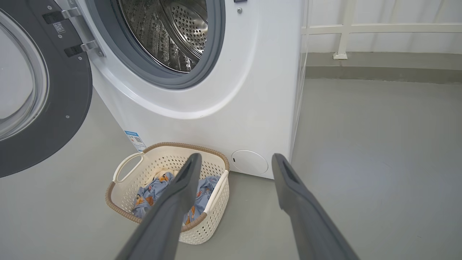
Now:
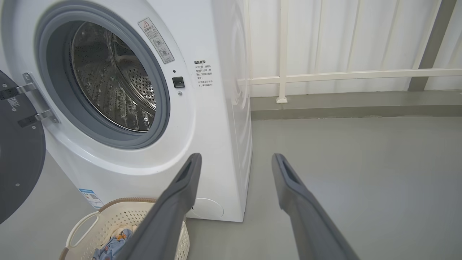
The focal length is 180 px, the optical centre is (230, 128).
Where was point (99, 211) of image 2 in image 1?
[144, 152]
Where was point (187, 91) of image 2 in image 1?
[249, 6]
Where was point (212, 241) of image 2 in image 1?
[253, 195]
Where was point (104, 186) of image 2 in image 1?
[148, 129]
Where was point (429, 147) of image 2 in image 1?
out of view
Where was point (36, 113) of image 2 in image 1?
[82, 43]
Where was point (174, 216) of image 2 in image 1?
on the gripper
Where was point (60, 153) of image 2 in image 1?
[106, 91]
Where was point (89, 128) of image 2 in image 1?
[133, 63]
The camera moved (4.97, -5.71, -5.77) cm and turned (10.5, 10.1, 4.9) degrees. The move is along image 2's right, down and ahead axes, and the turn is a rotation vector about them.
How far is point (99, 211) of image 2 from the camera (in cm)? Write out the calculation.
Match in image 1: (144, 152)
Lens distortion: small
Without the rotation = (144, 152) rotated by (-10.5, -10.1, -4.9) degrees = (100, 202)
Shift in y = 202 − 211 = -9 px, too small to triangulate
Depth by eye ≈ 50.5 cm
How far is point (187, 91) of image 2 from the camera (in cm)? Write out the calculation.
Match in image 1: (249, 6)
Lens distortion: small
Without the rotation = (249, 6) rotated by (-10.5, -10.1, -4.9) degrees = (209, 49)
Shift in y = 49 − 91 = -42 px
Pixels from centre = 49 − 128 = -79 px
Depth = (focal length × move down − pixels from centre × move ahead) ÷ shift = (180 × (-5.71) − (-79) × (-5.77)) ÷ (-42) = (-1027.8 − 455.83) ÷ (-42) = -1483.63 ÷ (-42) = 35.3 cm
